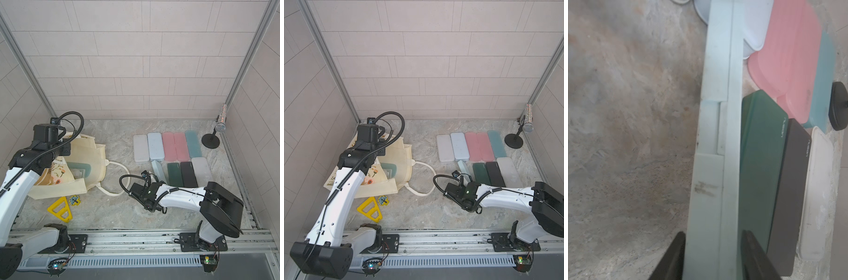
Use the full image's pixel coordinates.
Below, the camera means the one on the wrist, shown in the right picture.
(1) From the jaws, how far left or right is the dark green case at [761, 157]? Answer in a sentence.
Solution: Relative to the jaws, the side-to-side position of the dark green case at [761, 157] is 5.4cm right.
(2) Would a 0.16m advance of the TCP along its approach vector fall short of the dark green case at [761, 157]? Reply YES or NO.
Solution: NO
